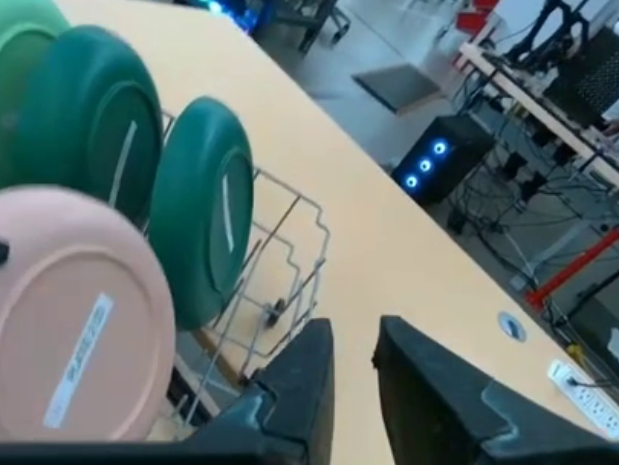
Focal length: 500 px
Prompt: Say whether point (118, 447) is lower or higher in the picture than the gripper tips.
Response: lower

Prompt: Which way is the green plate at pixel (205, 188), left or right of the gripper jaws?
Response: left

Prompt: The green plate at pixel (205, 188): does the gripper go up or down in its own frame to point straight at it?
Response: down

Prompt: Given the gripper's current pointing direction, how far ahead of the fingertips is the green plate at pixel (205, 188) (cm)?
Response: 35.4

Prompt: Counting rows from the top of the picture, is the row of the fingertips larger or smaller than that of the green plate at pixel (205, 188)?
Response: larger

